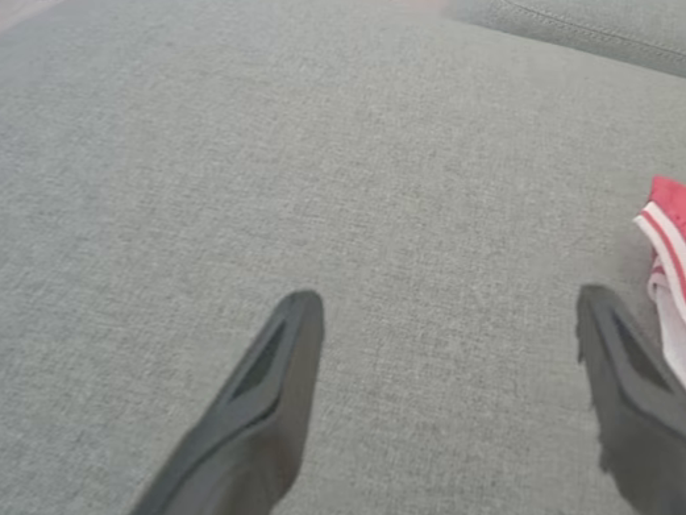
The distance between the camera and the point at (x=503, y=157) comes out to 11.4 inches.
Relative to the camera, the point at (x=447, y=132) sits at a depth of 11.9 inches.
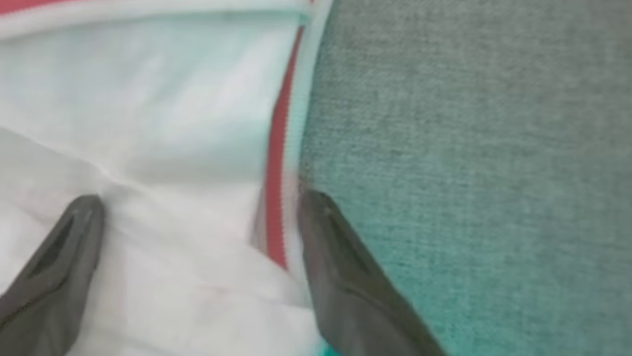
The distance between the camera and the point at (x=52, y=121) comes out to 3.5 inches.
Relative to the camera, the white inner panel at (x=153, y=101) sits at a depth of 3.7 inches.
